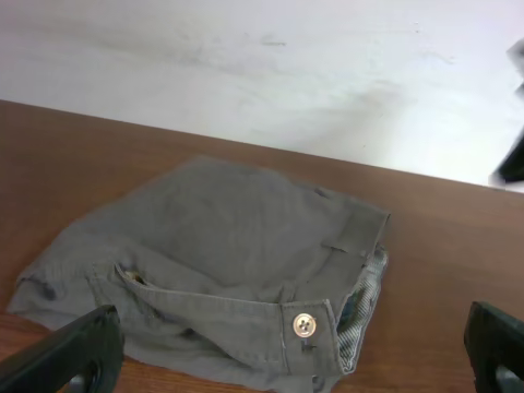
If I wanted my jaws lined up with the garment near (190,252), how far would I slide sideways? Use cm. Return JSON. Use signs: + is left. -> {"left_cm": 9.7}
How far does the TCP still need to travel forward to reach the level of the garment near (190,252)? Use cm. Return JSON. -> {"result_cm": 19.9}
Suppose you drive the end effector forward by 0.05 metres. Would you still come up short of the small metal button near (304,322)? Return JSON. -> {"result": true}
